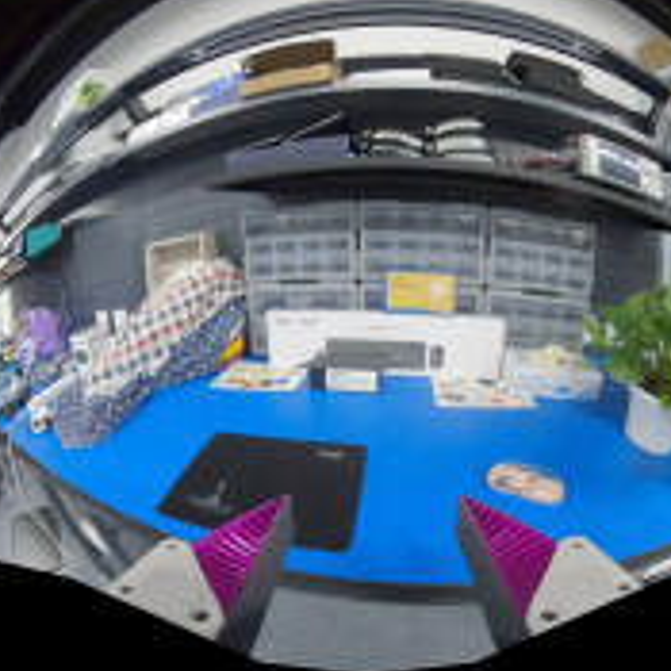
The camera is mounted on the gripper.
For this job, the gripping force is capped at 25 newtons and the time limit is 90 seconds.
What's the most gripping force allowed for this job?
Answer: The gripping force is capped at 25 newtons.
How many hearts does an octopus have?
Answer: An octopus has three hearts.
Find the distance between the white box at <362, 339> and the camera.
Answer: 73.9cm
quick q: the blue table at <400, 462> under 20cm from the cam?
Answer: no
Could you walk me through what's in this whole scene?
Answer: A blue work surface holds a black mat, a pinkish oval item, some boxes, patterned fabric and a leafy plant in a white pot. Behind it are clear-fronted drawer units and dark shelves loaded with boxes and equipment. Two gripper fingers with purple ridged parts reach in from the bottom.
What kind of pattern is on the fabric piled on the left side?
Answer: It has small dark and reddish shapes on a pale background, plus a dark blue part with light spots.
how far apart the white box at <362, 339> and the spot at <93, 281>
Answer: 127.8cm
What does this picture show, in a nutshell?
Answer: It shows a robot gripper facing a blue workbench with assorted items on it and storage drawers and shelves behind.
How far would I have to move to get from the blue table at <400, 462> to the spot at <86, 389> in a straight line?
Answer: 70.5cm
